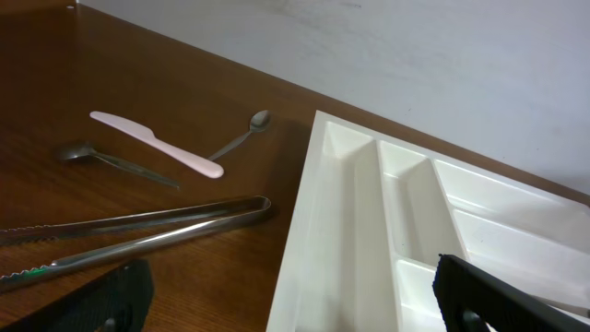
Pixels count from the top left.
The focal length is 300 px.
**Question:** By how much does the camera's distance to point 418,159 exceed its distance to point 257,272 in m? Tell me briefly.
**Answer:** Point 418,159 is 0.160 m farther back.

**Question:** Which object lies further away from the lens, point 548,177 or point 75,173? Tell me briefly.
**Answer:** Point 548,177.

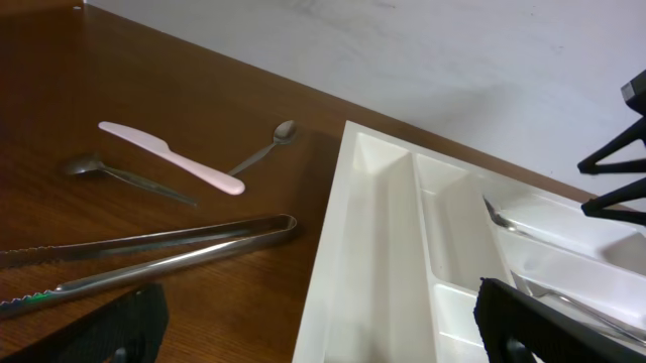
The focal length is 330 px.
**Question:** By how much does the camera's distance to the pale wall @ 455,61 exceed its distance to point 349,267 in m? Tell me briefly.
**Answer:** The pale wall @ 455,61 is 0.224 m farther back.

**Question:** Which object lies further away from the lens, point 203,118 or point 98,137? Tell me briefly.
**Answer:** Point 203,118.

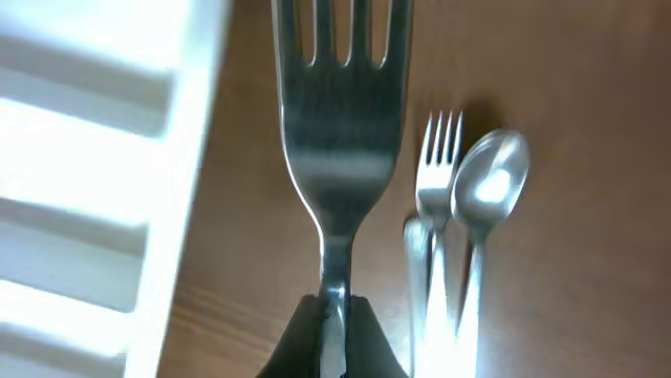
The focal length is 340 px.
**Question:** Which object lies further away from the lens, the large steel fork @ 341,125 or the small fork @ 438,180? Tell me briefly.
**Answer:** The small fork.

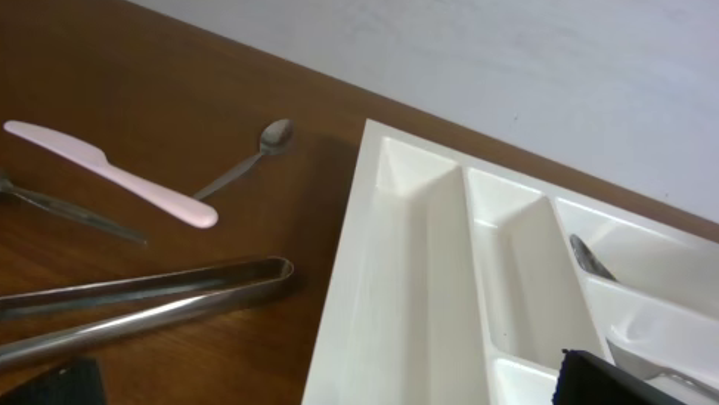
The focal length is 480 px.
**Question:** Which object lies further away from the lens, point 56,315 or the knife @ 111,172? Tell me briefly.
**Answer:** The knife @ 111,172.

